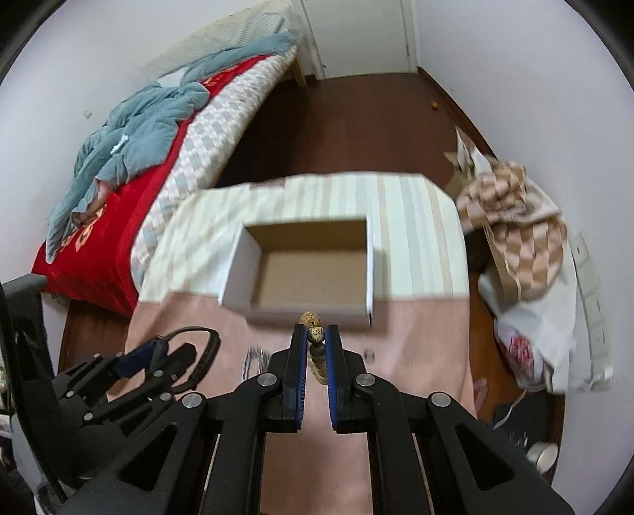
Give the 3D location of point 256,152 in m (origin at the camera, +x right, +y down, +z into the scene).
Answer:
(-0.356, -0.708, 1.340)

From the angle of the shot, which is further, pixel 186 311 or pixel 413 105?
pixel 413 105

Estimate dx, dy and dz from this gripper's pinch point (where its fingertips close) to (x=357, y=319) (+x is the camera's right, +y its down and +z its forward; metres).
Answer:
(0.047, 0.021, 0.141)

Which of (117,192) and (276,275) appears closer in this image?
(276,275)

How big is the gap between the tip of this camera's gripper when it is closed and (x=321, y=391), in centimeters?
18.8

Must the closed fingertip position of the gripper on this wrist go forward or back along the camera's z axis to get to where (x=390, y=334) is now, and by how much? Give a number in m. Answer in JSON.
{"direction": "forward", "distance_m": 0.161}

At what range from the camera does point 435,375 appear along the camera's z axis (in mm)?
252

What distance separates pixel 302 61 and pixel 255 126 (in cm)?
89.2

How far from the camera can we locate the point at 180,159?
60.3 centimetres

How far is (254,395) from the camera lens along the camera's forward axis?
7.0 cm

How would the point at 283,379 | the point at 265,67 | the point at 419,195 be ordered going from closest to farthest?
1. the point at 283,379
2. the point at 419,195
3. the point at 265,67

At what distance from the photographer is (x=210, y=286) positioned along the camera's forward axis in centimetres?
38.7

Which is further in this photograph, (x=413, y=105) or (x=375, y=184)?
(x=413, y=105)

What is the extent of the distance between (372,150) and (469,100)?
2.312 ft

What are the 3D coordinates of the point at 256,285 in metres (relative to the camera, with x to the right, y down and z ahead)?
(-0.089, 0.025, 0.367)

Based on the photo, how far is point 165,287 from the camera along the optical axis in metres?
0.409

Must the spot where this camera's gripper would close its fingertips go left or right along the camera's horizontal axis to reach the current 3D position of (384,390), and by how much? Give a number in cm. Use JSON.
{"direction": "right", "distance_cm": 2.2}

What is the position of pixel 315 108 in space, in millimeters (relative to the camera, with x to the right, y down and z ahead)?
(1, -1145, 1473)

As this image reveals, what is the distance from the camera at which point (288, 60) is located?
115.7 centimetres

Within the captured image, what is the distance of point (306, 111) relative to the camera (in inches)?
58.21

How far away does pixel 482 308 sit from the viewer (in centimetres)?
65.2

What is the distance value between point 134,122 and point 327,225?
1064mm

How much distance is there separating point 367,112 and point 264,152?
708 millimetres

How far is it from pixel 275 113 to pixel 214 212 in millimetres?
1518

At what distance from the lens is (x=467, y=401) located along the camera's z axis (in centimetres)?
23.6

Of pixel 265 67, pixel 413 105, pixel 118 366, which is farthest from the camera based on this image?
pixel 413 105

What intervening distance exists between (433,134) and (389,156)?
357mm
